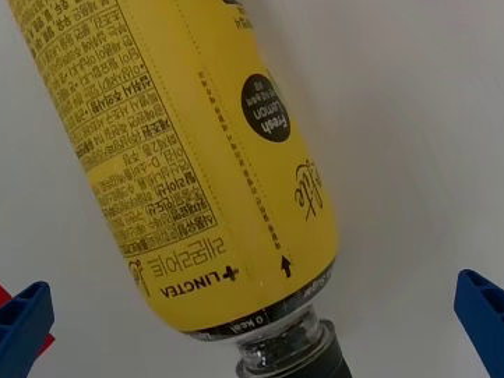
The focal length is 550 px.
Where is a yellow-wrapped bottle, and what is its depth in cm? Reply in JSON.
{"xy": [152, 66], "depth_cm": 13.6}
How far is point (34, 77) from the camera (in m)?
0.207
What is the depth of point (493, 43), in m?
0.184
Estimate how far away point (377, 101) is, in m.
0.191
